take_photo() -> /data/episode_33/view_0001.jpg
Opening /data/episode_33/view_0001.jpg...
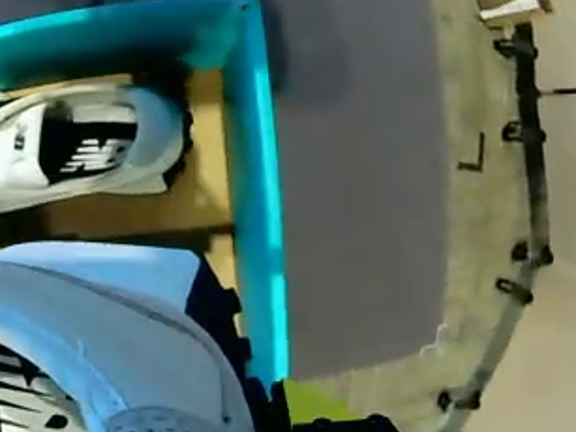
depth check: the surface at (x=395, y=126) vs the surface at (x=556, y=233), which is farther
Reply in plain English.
The surface at (x=556, y=233) is deeper.

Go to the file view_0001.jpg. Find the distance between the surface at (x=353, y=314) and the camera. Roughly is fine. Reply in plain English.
Its depth is about 410 millimetres.

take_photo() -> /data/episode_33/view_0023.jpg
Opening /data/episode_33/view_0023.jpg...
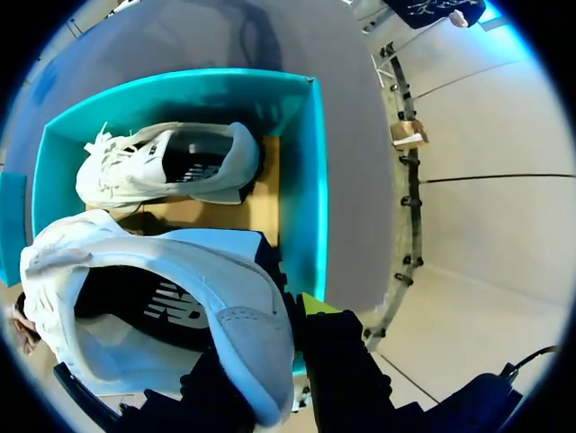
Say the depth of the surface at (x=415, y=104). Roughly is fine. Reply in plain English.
The depth is 1170 millimetres.

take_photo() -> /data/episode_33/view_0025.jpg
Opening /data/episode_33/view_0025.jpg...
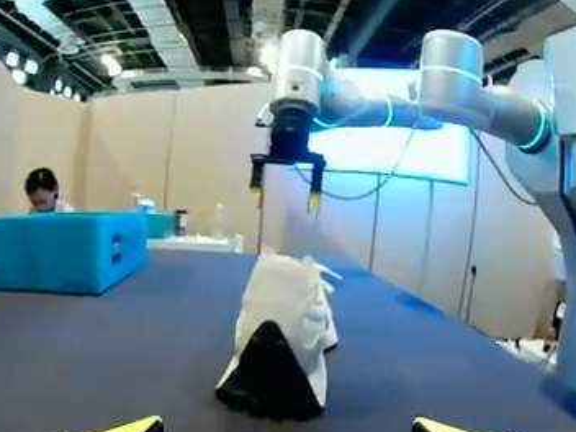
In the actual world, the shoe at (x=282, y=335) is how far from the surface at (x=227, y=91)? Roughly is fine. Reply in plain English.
2600 millimetres

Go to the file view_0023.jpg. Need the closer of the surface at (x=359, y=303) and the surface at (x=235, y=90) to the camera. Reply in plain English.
The surface at (x=235, y=90), by the look of it.

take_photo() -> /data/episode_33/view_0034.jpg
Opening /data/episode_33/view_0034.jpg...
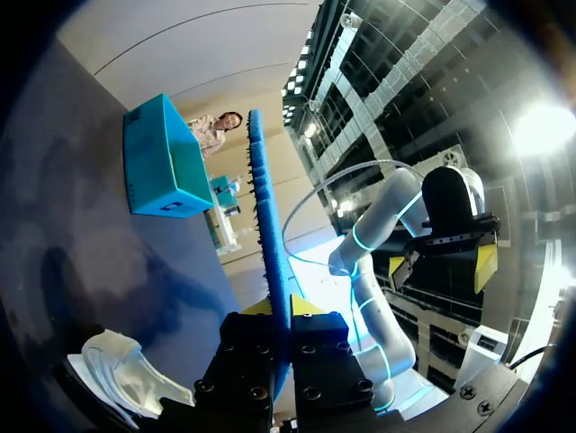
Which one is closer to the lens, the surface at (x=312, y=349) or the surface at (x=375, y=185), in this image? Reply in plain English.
Pretty sure it's the surface at (x=312, y=349).

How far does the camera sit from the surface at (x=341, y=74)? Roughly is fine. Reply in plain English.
About 3742 millimetres.

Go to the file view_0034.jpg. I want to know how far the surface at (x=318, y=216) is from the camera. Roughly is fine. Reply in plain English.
Estimated at 2461 millimetres.

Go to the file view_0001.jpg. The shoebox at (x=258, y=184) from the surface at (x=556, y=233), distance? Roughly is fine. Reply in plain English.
About 1546 millimetres.

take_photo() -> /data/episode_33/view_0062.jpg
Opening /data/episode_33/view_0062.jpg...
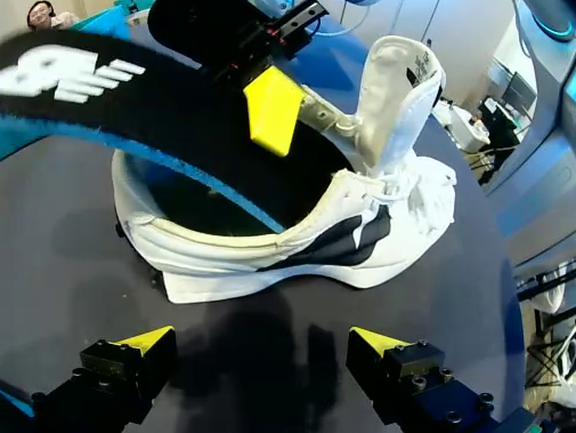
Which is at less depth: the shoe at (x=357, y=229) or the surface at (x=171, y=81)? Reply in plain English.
The surface at (x=171, y=81) is closest.

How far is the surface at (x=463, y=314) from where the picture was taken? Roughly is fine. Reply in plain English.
Roughly 200 millimetres.

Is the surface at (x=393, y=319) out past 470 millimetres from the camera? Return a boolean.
false

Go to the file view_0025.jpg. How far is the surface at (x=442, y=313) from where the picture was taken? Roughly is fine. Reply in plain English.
598 millimetres, roughly.

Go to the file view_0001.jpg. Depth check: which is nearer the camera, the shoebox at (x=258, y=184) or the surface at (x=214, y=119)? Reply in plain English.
The shoebox at (x=258, y=184) is closest.

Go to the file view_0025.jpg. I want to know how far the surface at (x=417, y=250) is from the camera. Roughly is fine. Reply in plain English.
The camera is 2423 millimetres from the surface at (x=417, y=250).

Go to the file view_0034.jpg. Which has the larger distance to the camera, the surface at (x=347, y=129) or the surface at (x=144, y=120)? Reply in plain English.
It's the surface at (x=347, y=129).

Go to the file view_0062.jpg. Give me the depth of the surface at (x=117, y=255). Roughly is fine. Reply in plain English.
The surface at (x=117, y=255) sits about 177 millimetres away.

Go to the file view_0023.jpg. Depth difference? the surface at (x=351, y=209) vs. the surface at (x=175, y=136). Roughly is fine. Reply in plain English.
The gap is 153 millimetres.

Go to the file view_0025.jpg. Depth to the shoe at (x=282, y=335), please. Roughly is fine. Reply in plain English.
235 millimetres from the camera.

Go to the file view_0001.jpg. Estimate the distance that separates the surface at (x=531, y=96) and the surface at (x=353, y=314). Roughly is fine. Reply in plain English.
roughly 1368 millimetres

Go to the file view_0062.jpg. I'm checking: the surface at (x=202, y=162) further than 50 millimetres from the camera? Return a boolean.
true

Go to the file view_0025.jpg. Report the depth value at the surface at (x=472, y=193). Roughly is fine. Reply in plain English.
2423 millimetres or so.

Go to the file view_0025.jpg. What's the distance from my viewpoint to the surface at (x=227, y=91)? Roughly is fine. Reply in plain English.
Its depth is about 2559 millimetres.

